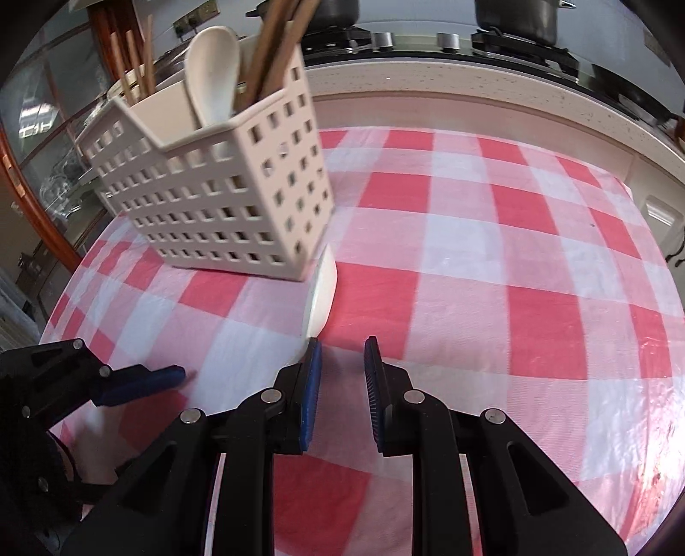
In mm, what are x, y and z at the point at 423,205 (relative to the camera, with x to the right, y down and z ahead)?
(62, -61, 195)

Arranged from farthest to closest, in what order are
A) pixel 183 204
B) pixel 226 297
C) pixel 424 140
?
pixel 424 140 → pixel 226 297 → pixel 183 204

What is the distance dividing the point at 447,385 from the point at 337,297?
7.9 cm

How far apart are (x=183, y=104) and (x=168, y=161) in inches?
2.01

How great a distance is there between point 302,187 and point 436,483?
5.91 inches

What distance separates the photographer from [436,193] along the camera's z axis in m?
0.202

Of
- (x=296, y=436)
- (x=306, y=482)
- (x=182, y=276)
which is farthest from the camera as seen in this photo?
(x=182, y=276)

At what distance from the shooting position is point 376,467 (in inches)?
3.79

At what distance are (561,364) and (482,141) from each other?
10.62 inches

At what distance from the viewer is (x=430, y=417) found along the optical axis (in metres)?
0.069

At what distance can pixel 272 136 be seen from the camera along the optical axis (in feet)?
0.348

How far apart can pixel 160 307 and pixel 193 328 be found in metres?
0.050

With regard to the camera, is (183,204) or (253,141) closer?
(253,141)

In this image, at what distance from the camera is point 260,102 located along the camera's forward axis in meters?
0.090

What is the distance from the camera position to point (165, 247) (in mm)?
175

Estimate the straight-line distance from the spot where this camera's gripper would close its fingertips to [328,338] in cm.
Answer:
1.6

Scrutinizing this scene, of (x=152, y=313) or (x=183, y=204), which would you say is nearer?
(x=183, y=204)

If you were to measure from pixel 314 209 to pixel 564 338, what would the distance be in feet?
0.588

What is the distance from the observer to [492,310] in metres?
0.132

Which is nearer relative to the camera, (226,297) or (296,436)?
(296,436)

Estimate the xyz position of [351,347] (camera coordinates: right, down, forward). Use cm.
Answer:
(0.4, 3.4, 13.5)

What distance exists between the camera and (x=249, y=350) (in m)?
0.143

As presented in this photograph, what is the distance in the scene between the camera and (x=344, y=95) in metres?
0.277

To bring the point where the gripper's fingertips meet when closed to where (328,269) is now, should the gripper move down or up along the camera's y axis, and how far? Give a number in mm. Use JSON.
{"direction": "up", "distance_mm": 44}

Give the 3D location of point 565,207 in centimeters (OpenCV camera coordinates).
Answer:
(20.4, -7.0, 17.2)

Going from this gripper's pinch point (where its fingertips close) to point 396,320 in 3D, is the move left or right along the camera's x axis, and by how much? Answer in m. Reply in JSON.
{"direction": "right", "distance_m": 0.027}

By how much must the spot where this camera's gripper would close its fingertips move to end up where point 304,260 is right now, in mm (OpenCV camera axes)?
(-26, -50, 33)
